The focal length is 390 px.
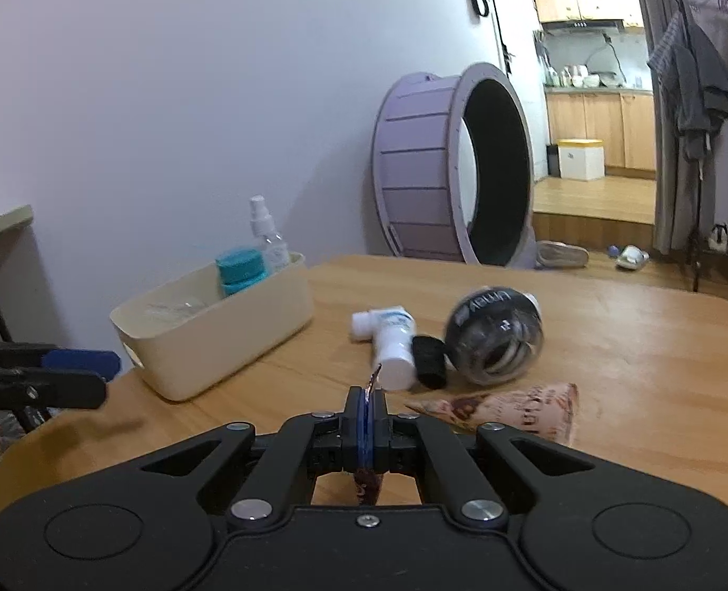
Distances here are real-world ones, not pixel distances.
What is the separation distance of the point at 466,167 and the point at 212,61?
1272 millimetres

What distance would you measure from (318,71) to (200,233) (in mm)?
649

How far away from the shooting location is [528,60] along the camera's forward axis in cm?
253.3

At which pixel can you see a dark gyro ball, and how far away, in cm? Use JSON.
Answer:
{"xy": [497, 340], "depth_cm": 24.6}

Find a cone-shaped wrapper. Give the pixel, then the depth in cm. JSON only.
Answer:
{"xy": [509, 409], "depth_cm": 20.3}

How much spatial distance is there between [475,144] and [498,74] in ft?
1.569

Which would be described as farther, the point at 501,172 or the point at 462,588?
the point at 501,172

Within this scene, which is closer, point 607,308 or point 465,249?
point 607,308

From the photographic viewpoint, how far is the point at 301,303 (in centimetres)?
39.8

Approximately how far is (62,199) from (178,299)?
531 mm

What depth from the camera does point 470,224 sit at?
1.746 metres

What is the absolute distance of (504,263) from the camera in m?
1.506

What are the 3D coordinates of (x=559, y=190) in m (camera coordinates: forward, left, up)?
(2.423, -1.350, 0.733)

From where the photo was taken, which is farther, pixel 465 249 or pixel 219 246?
pixel 465 249

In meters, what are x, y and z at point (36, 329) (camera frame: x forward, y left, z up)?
(0.631, 0.714, -0.070)

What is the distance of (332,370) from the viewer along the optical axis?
331 millimetres

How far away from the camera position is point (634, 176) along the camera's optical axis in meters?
2.671

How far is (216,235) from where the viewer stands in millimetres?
971

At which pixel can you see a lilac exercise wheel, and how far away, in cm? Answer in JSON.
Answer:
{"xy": [455, 169], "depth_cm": 105.3}

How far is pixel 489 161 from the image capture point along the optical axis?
5.522ft
